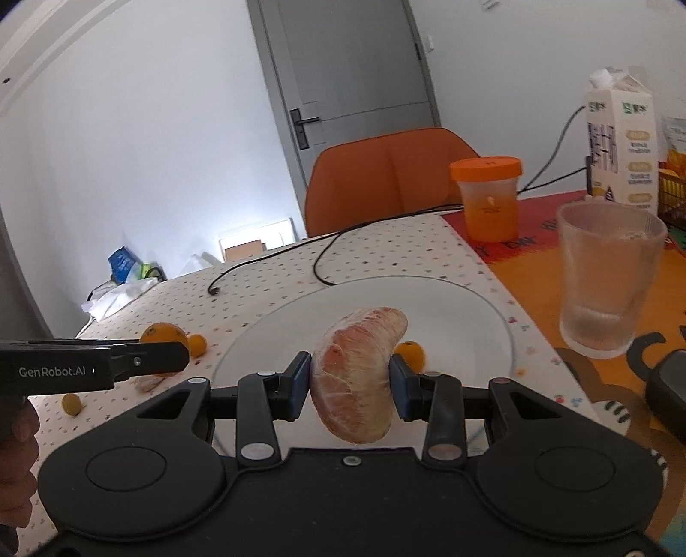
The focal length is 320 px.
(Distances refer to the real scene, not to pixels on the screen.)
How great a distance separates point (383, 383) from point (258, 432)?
0.206ft

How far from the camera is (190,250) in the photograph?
1816mm

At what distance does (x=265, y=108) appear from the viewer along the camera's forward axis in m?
1.516

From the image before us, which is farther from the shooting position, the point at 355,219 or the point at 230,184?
the point at 230,184

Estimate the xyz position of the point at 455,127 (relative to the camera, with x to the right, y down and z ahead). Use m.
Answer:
(0.520, -0.788, 1.427)

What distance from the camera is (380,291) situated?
0.285 meters

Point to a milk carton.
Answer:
(619, 137)

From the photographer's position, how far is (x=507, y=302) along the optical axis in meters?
0.266

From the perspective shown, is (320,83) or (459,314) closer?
(459,314)

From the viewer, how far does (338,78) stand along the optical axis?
1.469 metres

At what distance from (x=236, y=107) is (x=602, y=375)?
6.130 feet

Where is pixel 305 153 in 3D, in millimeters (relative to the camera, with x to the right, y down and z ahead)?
(-258, -706, 1630)

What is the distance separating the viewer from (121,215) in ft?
5.434

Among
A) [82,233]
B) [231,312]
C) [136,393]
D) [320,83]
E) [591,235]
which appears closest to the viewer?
[591,235]

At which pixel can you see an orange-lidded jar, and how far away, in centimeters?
(486, 197), 37.6 centimeters

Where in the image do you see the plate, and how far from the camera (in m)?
[450, 300], 0.243 m

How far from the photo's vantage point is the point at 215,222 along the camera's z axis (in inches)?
69.19

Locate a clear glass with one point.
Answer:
(606, 279)

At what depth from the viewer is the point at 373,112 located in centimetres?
156.2

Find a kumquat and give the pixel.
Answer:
(409, 351)

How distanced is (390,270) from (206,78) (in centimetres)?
174.4

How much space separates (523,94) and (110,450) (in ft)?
3.789
